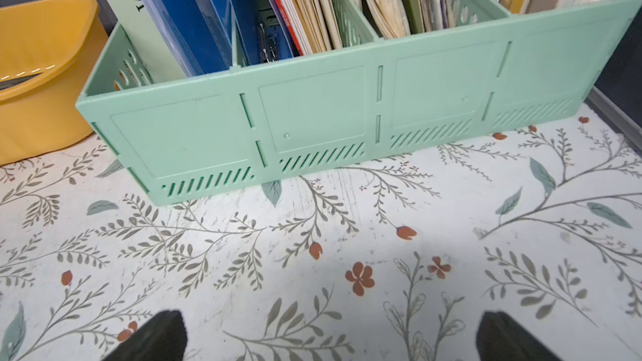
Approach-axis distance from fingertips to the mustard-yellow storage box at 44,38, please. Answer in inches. 11.9 in
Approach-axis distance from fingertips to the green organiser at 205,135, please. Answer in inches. 4.7 in
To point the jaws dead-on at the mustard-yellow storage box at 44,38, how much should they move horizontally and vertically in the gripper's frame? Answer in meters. left: 0.330 m; up: 0.034 m
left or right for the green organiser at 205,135 left
